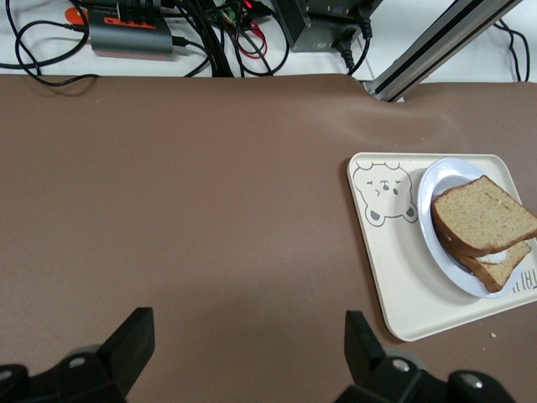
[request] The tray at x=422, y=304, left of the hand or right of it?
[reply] right
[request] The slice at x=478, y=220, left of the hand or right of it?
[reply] right
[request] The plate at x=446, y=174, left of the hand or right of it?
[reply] right
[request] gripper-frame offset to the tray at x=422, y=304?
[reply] 225 mm right; 105 mm down; 288 mm forward
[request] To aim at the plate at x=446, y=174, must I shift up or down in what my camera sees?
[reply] up
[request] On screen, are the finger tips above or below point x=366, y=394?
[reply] above
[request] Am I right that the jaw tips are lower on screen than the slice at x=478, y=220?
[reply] yes
